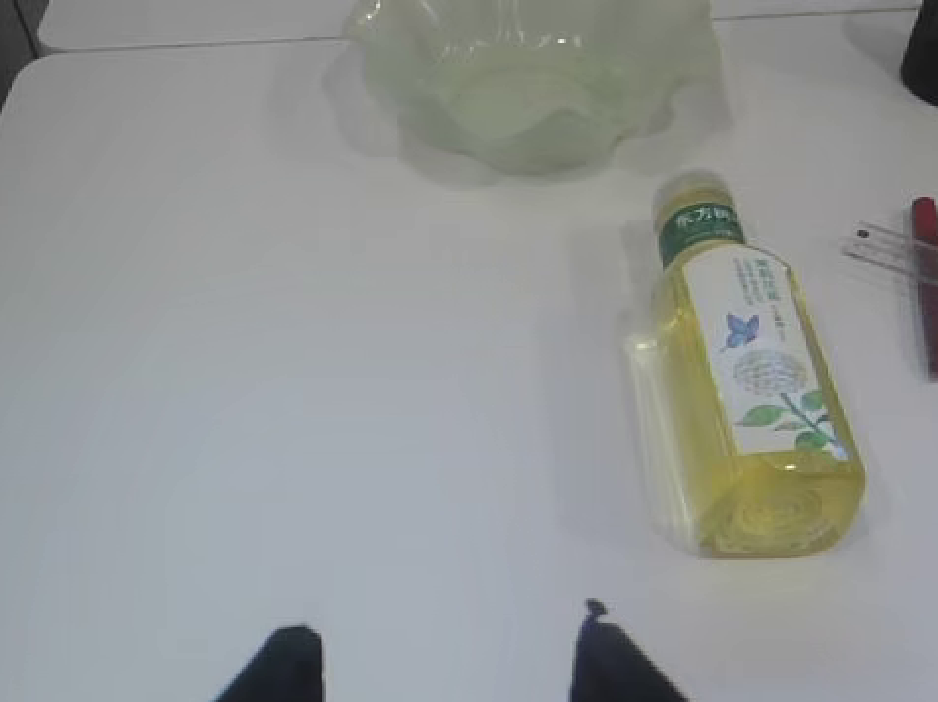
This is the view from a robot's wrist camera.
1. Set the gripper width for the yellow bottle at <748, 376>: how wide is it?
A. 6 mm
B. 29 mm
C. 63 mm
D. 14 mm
C
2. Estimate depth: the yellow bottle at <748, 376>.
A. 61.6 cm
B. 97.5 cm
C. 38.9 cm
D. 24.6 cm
C
